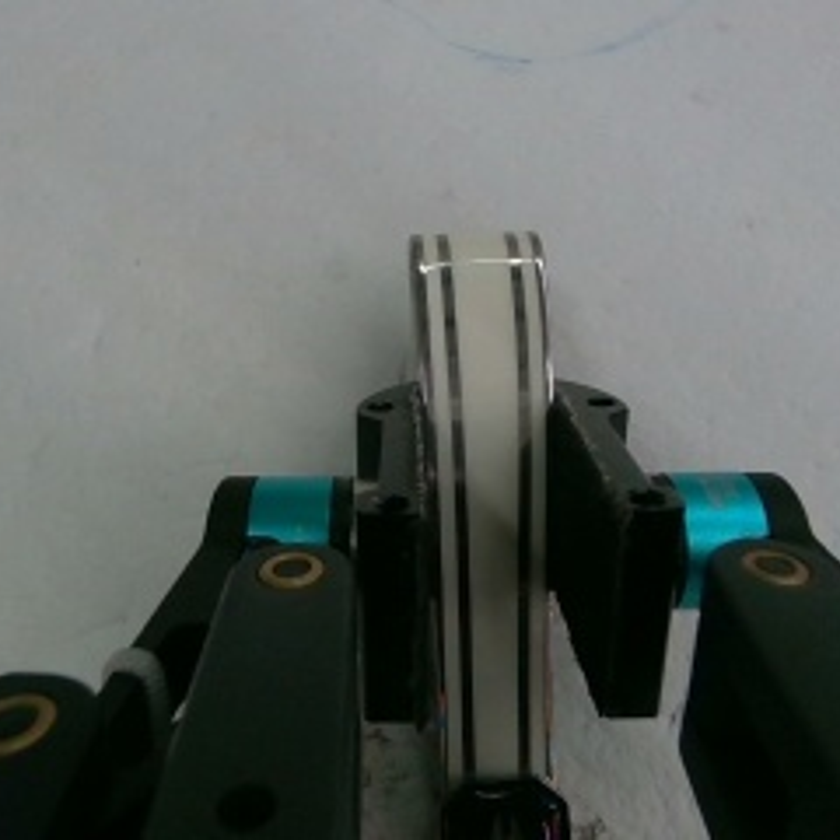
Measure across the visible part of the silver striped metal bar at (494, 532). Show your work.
Real size ~ 6.0 cm
Endpoints: (475, 240), (511, 774)
Size in the image = sqrt((511 - 475)**2 + (774 - 240)**2) = 535 px
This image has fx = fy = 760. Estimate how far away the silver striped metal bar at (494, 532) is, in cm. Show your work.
Depth = focal length * real size / size in the image = 760 * 6.0 / 535 = 8.5 cm
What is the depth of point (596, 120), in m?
0.128
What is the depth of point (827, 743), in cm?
4.8
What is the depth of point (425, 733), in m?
0.099
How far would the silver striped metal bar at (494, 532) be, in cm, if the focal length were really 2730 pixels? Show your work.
Depth = focal length * real size / size in the image = 2730 * 6.0 / 535 = 30.6 cm
